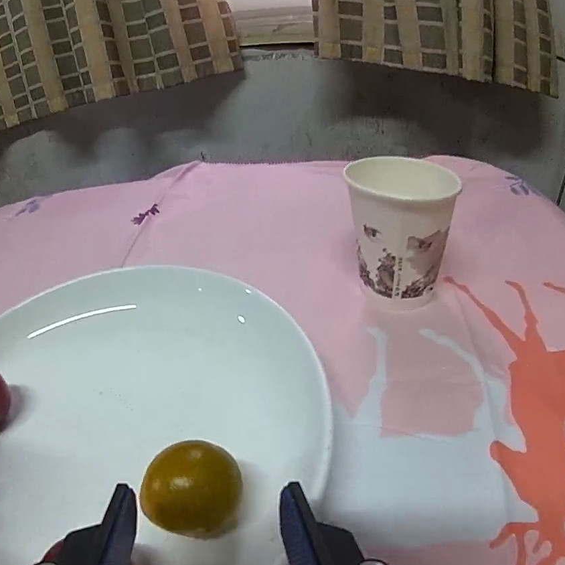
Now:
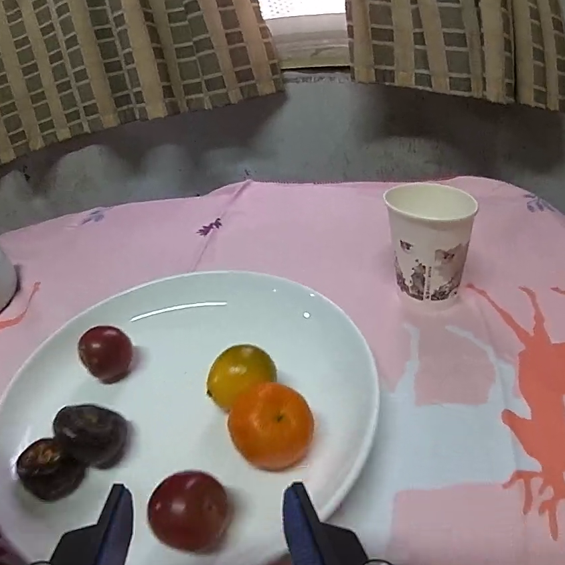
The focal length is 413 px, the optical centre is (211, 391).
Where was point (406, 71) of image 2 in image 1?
[375, 46]
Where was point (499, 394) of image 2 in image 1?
[486, 420]
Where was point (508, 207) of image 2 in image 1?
[490, 190]
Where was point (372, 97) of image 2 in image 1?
[338, 74]
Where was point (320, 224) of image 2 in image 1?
[272, 208]
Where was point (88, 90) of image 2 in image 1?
[34, 73]
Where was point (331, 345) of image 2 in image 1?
[275, 359]
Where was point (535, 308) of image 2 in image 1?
[526, 307]
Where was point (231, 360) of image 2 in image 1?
moved
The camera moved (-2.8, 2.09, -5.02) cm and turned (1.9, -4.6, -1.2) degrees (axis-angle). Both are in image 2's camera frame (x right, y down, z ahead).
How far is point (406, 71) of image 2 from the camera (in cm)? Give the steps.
Same point in image 1: (375, 46)
Lens distortion: too large to triangulate
Depth ~ 52.4 cm
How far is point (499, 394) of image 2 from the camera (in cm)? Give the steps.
Same point in image 1: (486, 420)
Lens distortion: too large to triangulate
Depth ~ 20.9 cm
